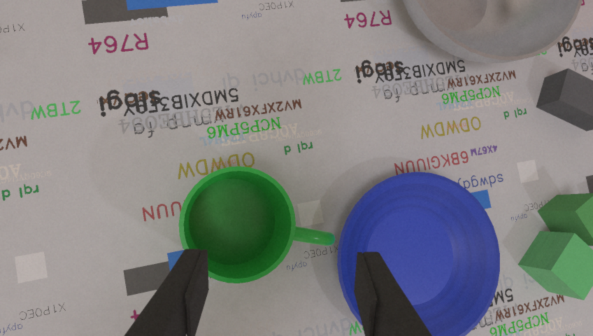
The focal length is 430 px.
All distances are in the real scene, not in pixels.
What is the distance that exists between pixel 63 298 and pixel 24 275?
1.28 inches

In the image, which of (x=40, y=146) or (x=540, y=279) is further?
(x=540, y=279)

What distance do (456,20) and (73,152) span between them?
1.160 feet

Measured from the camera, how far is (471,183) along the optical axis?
1.304 ft

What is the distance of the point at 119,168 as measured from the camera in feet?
1.11

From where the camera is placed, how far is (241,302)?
347mm

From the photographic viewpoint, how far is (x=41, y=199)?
1.066ft

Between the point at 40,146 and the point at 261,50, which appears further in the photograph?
the point at 261,50

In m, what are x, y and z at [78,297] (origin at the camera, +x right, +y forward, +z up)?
(-0.163, 0.323, -0.097)

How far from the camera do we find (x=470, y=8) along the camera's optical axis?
1.347 feet

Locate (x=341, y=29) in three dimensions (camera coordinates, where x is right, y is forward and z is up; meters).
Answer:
(0.040, 0.387, 0.123)

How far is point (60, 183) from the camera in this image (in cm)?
32.9

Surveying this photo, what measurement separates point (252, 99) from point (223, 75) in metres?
0.03

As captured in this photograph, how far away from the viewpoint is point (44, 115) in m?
0.33

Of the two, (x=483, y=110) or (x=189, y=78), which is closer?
(x=189, y=78)

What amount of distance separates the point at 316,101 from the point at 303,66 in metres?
0.03

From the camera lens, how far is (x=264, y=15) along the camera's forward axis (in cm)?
37.4
